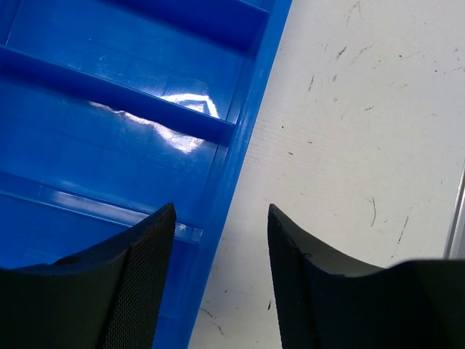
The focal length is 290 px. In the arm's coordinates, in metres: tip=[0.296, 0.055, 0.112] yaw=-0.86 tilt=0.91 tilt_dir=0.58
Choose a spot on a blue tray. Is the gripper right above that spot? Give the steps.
Blue tray: pixel (131, 98)
Where the gripper would land: (217, 207)
Gap right in the image ≈ -0.060 m
Gap up in the image ≈ 0.078 m
Image right, in the arm's axes = (cos(yaw), sin(yaw)) = (cos(-0.86), sin(-0.86)) = (0.652, -0.758)
Image up, in the arm's axes = (-sin(yaw), cos(yaw)) = (0.758, 0.652)
Move = gap right × image right + gap up × image up = -0.060 × (0.652, -0.758) + 0.078 × (0.758, 0.652) = (0.020, 0.096) m
Goal = tip + move = (0.296, 0.055) + (0.020, 0.096) = (0.316, 0.151) m
Distance to move = √(0.020² + 0.096²) = 0.098 m
Lined up (within 0.02 m)? 0.098 ≥ 0.02, so no
